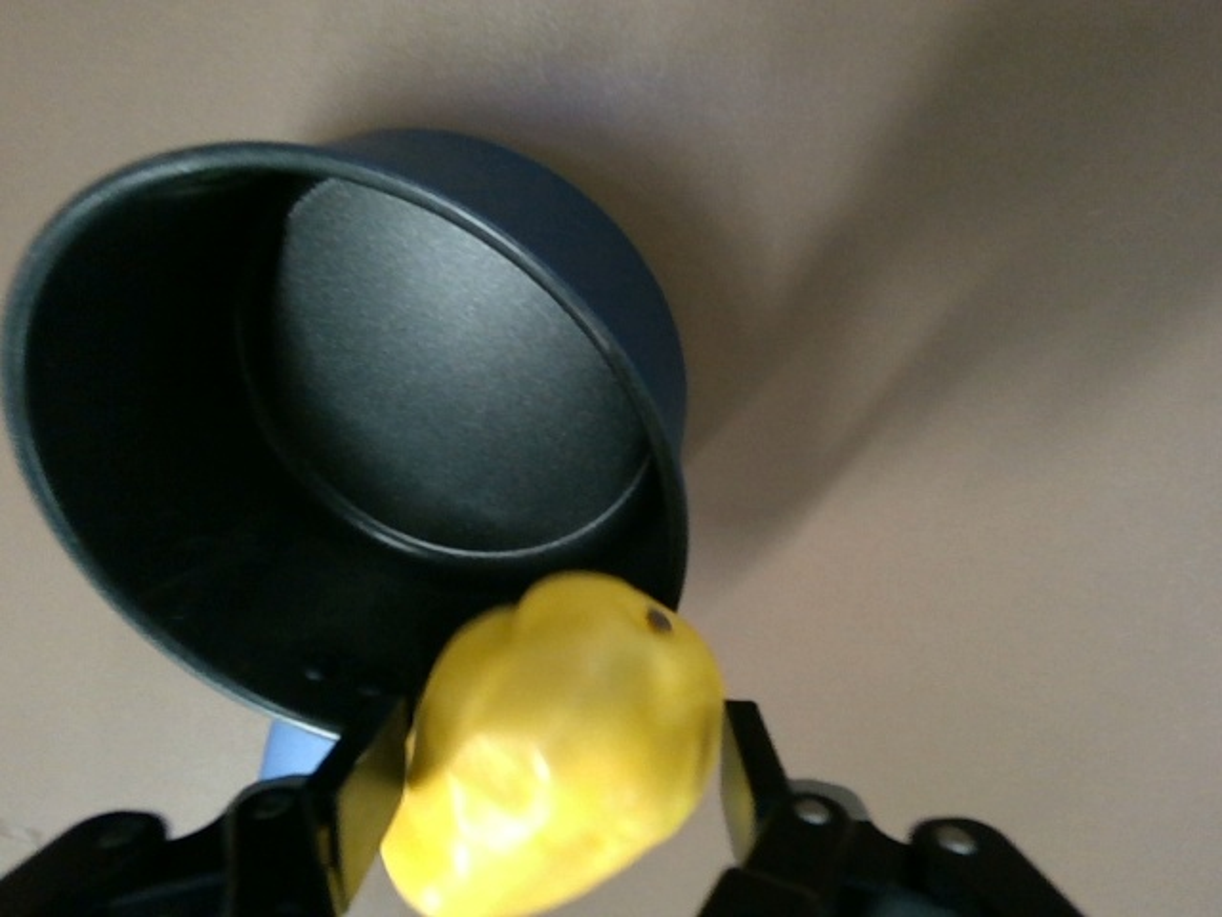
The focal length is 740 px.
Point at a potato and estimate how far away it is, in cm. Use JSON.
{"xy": [554, 746], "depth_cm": 13.5}
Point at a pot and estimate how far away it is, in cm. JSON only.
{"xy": [478, 363], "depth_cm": 24.2}
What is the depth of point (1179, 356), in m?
0.209
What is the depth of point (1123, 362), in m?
0.212
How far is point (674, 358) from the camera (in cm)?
21.6
